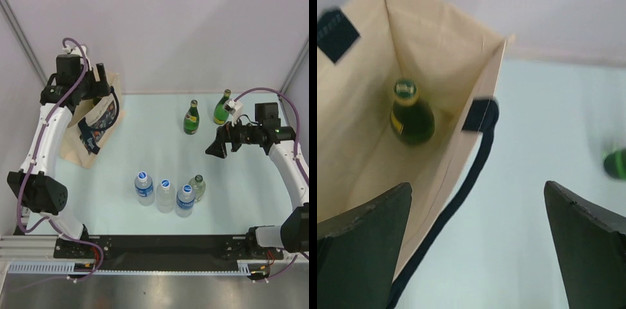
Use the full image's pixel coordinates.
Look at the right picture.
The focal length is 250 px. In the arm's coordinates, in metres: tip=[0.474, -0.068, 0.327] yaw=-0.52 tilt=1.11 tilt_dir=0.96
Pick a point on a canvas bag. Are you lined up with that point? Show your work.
Canvas bag: at (330, 135)
Where the gripper would land if it went straight down: (448, 204)
Offset right in the picture ≈ -0.148 m
Offset up in the picture ≈ 0.073 m
Picture right, in the arm's axes = (cos(yaw), sin(yaw)) = (cos(-0.52), sin(-0.52)) = (0.868, -0.497)
Picture up, in the arm's axes = (-sin(yaw), cos(yaw)) = (0.497, 0.868)
Move = offset right · picture right + offset up · picture up = -0.148 · (0.868, -0.497) + 0.073 · (0.497, 0.868) = (-0.092, 0.137) m
Goal = tip + move = (0.474, -0.068) + (-0.092, 0.137) = (0.382, 0.069) m
Distance to move = √((-0.092)² + 0.137²) = 0.165 m
Lined up (within 0.02 m)? 0.165 ≥ 0.02, so no
